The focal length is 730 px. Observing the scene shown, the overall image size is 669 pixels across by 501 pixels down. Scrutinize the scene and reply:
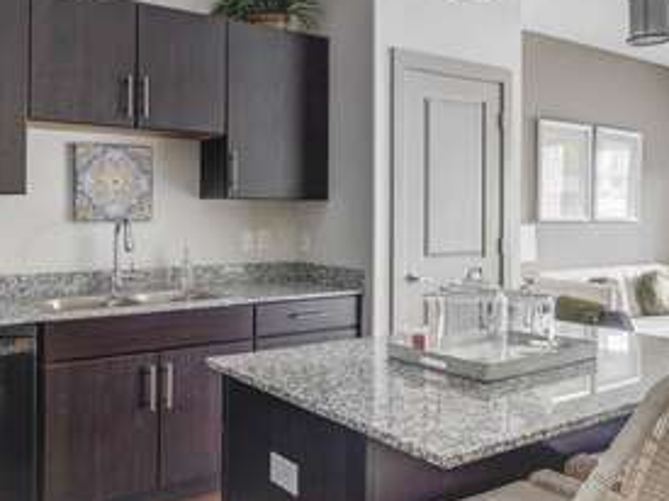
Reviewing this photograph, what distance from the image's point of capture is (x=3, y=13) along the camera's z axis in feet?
9.58

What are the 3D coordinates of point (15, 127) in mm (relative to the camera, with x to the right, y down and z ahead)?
(-1303, -508, 2968)

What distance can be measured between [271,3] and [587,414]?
294cm

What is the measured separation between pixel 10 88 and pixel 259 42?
1213 mm

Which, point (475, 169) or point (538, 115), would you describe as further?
point (538, 115)

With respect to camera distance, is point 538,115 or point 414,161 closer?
point 414,161

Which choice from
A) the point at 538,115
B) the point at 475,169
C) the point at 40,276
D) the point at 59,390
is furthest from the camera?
the point at 538,115

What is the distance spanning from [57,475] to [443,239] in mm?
2179

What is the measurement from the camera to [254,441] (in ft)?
5.87

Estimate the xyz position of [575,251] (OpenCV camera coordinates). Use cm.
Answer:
(191, 0, 575)

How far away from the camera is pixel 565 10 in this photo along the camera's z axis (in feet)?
15.9

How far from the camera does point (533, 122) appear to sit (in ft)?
17.6

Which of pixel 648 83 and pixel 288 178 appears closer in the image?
pixel 288 178

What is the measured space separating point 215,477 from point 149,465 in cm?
36

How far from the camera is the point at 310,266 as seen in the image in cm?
400

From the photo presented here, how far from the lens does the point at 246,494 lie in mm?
1819

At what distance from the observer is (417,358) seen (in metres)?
1.82

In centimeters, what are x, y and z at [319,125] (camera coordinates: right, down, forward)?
(-8, -67, 385)

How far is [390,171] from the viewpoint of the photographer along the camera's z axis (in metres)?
3.65

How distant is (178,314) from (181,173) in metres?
0.95

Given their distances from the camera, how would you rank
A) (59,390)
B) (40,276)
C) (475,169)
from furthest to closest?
(475,169)
(40,276)
(59,390)

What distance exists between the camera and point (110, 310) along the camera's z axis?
300 cm

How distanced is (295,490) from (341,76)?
8.46 feet
